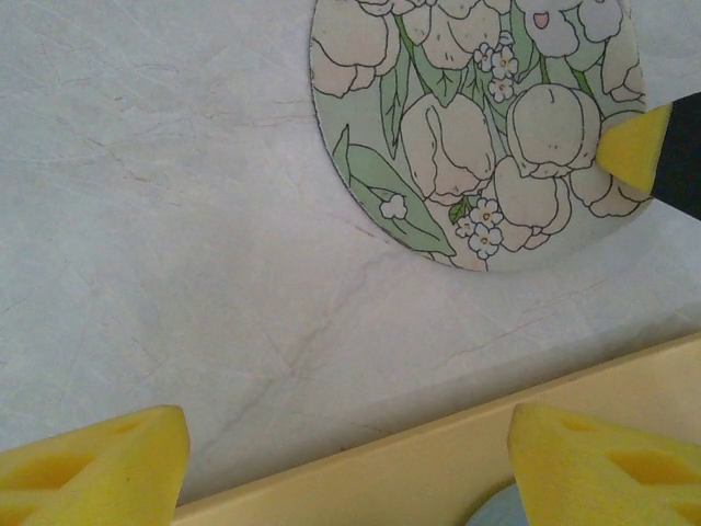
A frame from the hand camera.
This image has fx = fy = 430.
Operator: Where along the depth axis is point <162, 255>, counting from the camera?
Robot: 16.4cm from the camera.
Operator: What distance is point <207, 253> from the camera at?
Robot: Somewhere near 16.8cm.
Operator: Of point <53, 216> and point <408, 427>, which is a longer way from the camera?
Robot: Point <408, 427> is the more distant one.
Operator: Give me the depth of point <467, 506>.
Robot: Roughly 21.0cm from the viewpoint.
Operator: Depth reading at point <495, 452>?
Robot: 21.2cm or so.
